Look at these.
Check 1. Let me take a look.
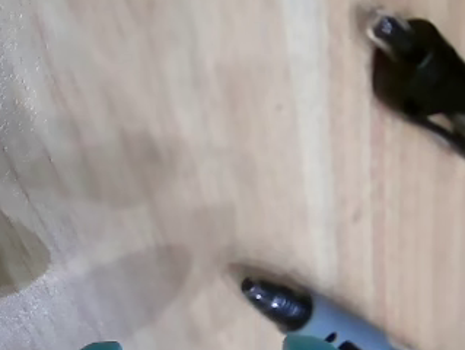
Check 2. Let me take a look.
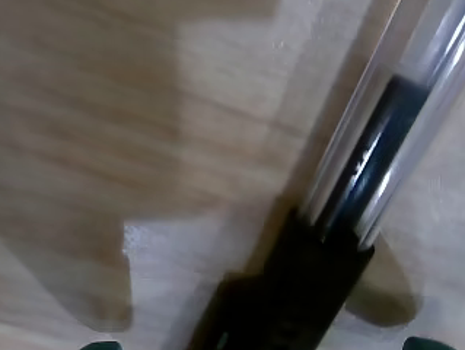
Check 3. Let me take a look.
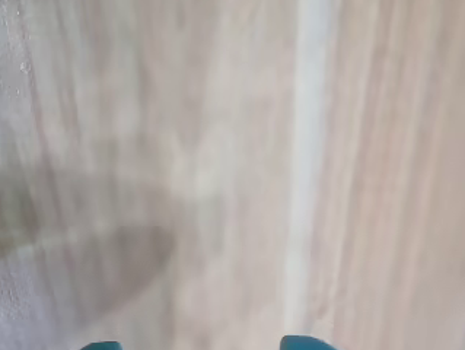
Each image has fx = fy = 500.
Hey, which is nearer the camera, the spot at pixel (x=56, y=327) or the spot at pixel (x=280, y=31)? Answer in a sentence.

In the comparison between the spot at pixel (x=56, y=327) and the spot at pixel (x=280, y=31), the closer to the camera is the spot at pixel (x=56, y=327).

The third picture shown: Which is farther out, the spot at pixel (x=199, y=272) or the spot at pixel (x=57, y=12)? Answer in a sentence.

As for the spot at pixel (x=199, y=272) and the spot at pixel (x=57, y=12), the farther away is the spot at pixel (x=199, y=272).

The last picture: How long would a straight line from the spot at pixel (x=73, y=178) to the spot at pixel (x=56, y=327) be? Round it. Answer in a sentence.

The spot at pixel (x=56, y=327) lies at a distance from the spot at pixel (x=73, y=178) of about 0.05 meters.

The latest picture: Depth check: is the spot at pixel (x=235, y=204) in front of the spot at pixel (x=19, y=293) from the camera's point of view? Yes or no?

no

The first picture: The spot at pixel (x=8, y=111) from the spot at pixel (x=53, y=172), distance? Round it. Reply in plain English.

Straight-line distance, the spot at pixel (x=8, y=111) to the spot at pixel (x=53, y=172): 0.02 meters.

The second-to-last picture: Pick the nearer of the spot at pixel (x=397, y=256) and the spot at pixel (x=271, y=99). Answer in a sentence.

Measured from the camera, the closer of the spot at pixel (x=397, y=256) and the spot at pixel (x=271, y=99) is the spot at pixel (x=271, y=99).

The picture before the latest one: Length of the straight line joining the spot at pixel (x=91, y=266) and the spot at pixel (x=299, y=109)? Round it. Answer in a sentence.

Measured in 3D, the distance from the spot at pixel (x=91, y=266) to the spot at pixel (x=299, y=109) is 0.06 meters.

